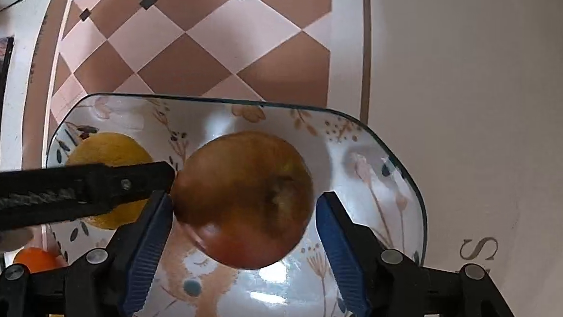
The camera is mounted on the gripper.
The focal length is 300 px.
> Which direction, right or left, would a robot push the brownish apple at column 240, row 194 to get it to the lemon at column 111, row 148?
left
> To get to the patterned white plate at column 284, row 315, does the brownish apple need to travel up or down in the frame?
down
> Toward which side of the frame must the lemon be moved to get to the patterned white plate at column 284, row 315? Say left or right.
right
